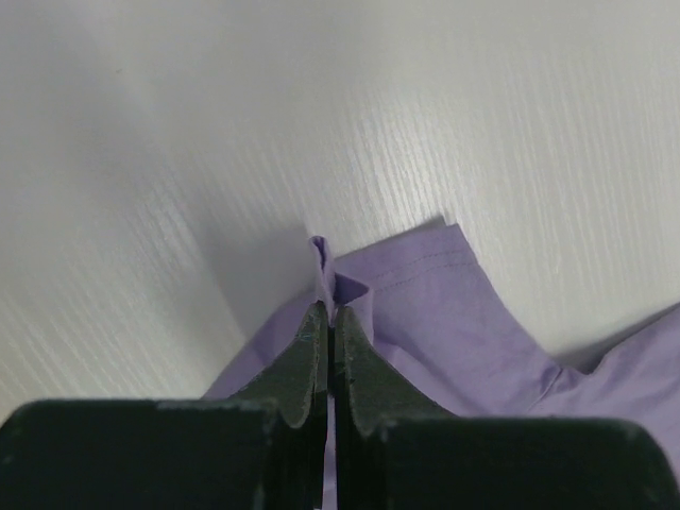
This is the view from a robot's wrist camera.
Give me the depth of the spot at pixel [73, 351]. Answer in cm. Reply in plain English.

18 centimeters.

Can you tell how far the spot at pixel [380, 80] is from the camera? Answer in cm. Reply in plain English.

18 centimeters.

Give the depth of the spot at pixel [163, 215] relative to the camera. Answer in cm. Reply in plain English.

17 centimeters or so.

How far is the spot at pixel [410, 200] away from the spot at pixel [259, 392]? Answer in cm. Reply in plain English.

Best guess: 13 centimeters.

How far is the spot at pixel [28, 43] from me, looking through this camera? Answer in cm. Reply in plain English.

15 centimeters from the camera.

